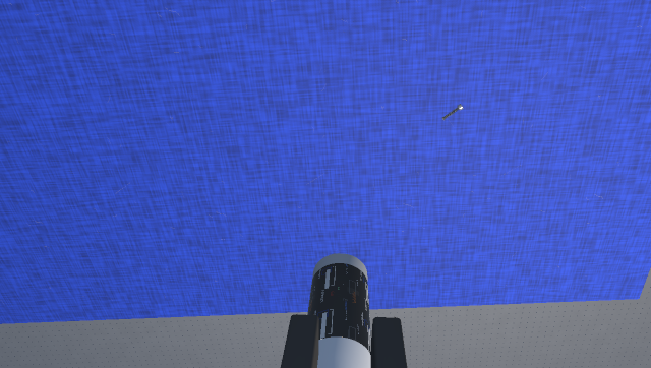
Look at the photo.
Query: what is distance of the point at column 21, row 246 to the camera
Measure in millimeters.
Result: 394 millimetres
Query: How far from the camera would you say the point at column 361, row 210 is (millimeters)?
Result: 352 millimetres
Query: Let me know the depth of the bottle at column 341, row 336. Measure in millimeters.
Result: 288 millimetres
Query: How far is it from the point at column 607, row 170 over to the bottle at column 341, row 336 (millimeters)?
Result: 268 millimetres
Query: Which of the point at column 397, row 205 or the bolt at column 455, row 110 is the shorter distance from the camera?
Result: the bolt at column 455, row 110
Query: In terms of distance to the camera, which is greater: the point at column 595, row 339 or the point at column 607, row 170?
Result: the point at column 595, row 339
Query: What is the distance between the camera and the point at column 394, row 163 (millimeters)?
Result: 328 millimetres
